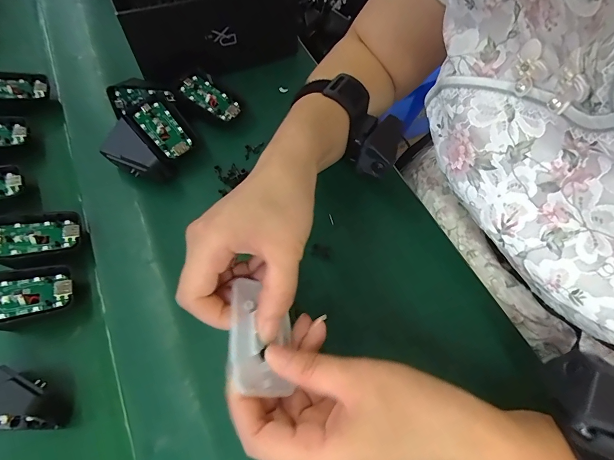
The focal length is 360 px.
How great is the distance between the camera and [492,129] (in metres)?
0.219

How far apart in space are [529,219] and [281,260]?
0.494ft

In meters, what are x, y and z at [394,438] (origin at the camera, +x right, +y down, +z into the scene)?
(0.041, 0.098, 0.167)

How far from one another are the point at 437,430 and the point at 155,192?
305 mm

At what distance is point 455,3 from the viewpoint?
8.87 inches

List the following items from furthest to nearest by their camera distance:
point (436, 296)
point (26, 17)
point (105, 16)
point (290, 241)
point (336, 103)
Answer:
point (26, 17), point (105, 16), point (436, 296), point (336, 103), point (290, 241)

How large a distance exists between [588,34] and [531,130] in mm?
56

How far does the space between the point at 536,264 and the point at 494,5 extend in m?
0.152

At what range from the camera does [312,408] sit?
207 mm

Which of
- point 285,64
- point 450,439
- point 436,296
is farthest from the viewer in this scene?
point 285,64

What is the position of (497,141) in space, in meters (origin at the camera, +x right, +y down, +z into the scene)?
(0.116, -0.054, 0.217)

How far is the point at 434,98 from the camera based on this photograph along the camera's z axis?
0.263 m

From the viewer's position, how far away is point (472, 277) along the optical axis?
1.015ft

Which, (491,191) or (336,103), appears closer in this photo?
(491,191)

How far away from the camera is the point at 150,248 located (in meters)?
0.323

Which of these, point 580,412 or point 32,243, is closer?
point 580,412

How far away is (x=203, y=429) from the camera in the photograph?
25.7 cm

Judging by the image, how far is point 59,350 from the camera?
0.298 m

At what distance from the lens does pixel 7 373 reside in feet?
0.832

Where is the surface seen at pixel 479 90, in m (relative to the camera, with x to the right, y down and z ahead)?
(0.106, -0.085, 0.219)

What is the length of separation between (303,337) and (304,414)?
45 mm

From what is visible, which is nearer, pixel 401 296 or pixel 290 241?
pixel 290 241
